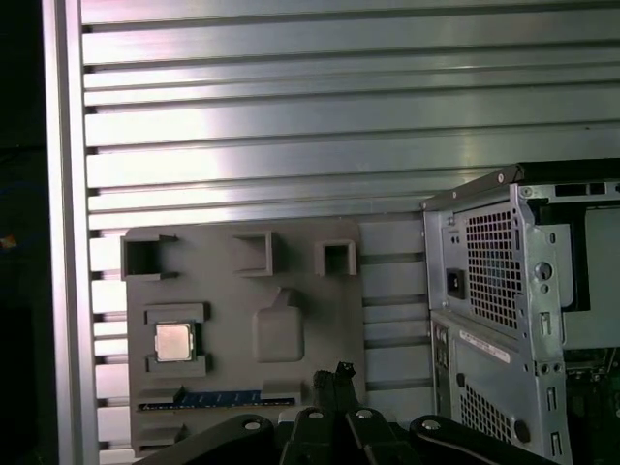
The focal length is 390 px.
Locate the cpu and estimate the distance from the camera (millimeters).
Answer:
(173,341), 341 millimeters

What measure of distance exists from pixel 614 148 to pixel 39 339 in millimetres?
1469

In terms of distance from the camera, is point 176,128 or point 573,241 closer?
point 573,241

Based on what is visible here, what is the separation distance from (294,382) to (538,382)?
216 millimetres

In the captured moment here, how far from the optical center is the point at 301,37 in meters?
0.370

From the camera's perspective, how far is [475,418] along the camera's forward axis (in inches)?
10.55

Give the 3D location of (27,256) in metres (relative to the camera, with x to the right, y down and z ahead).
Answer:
(-0.891, 0.058, 1.203)

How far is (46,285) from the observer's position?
1.201 meters

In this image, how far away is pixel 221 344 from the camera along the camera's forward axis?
0.355 metres

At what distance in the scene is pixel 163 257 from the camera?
14.12 inches

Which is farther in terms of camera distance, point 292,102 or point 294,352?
point 292,102

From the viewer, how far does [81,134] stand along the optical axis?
0.365 metres

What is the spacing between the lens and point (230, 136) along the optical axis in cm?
36.7

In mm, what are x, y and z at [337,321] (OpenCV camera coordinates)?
(27, 77, 357)

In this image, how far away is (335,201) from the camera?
36.7cm

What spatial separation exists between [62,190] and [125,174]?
2.43 inches

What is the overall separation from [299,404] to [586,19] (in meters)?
0.456
